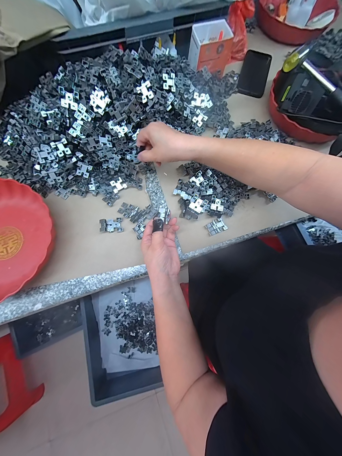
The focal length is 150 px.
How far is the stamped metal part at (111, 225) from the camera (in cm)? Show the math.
Endpoints: (99, 230), (123, 228)
Actual span ≈ 5.3 cm
Span in pixels = √((123 - 99)² + (230 - 228)²) = 24 px
Depth = focal length × actual span / span in pixels = 150 × 5.3 / 24 = 33.1 cm
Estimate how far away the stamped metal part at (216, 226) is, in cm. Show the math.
Endpoints: (208, 232), (224, 222)
Actual span ≈ 4.2 cm
Span in pixels = √((224 - 208)² + (232 - 222)²) = 19 px
Depth = focal length × actual span / span in pixels = 150 × 4.2 / 19 = 33.2 cm
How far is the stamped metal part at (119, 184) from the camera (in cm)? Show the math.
Endpoints: (113, 191), (126, 184)
Actual span ≈ 3.6 cm
Span in pixels = √((126 - 113)² + (191 - 184)²) = 15 px
Depth = focal length × actual span / span in pixels = 150 × 3.6 / 15 = 36.0 cm
